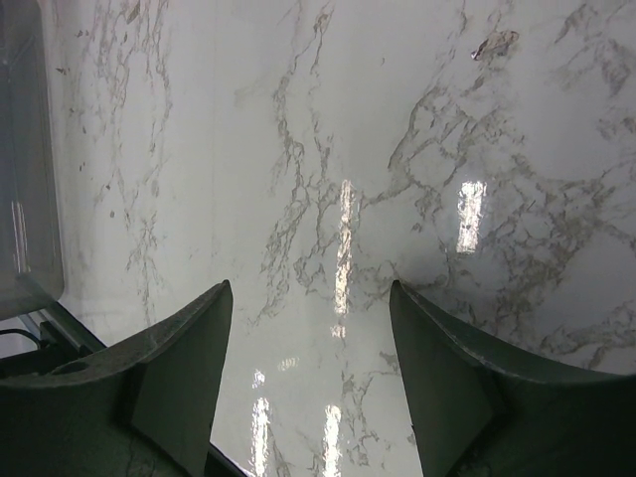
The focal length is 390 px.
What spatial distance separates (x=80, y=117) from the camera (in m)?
0.391

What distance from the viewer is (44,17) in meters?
0.450

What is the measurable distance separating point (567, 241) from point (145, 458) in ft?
0.396

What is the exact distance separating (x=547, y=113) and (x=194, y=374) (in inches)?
4.90

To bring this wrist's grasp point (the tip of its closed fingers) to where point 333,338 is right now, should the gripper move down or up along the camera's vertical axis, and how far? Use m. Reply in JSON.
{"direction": "down", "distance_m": 0.025}

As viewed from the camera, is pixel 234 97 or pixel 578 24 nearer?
pixel 578 24

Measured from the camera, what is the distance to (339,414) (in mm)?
180

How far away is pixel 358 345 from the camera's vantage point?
0.556ft

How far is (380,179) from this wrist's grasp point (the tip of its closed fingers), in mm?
53

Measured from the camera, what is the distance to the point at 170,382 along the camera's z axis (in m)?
0.087

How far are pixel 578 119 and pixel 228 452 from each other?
0.851 ft

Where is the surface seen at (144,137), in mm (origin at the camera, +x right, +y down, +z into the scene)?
(-132, -78, 296)

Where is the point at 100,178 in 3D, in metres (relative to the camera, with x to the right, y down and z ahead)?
(-0.205, -0.058, 0.368)

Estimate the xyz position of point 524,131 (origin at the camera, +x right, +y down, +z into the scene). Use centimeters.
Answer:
(6.4, -3.3, 11.8)

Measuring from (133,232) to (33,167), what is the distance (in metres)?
0.254

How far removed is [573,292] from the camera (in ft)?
0.369

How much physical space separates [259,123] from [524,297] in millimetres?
147

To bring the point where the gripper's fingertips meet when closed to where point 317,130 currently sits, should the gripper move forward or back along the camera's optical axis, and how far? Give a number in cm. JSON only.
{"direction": "forward", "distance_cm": 2.6}

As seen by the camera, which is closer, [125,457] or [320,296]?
[125,457]

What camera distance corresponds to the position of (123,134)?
32.2 centimetres

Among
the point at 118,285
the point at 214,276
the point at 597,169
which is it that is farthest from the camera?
the point at 118,285

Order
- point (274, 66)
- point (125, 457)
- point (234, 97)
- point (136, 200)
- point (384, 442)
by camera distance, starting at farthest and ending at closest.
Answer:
1. point (136, 200)
2. point (234, 97)
3. point (274, 66)
4. point (384, 442)
5. point (125, 457)

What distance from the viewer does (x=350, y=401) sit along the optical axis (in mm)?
175

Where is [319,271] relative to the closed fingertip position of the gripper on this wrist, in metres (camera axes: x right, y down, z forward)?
(0.003, -0.006, 0.033)

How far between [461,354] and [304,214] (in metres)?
0.116

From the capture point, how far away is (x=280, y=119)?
0.191m

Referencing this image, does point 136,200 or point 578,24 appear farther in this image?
point 136,200
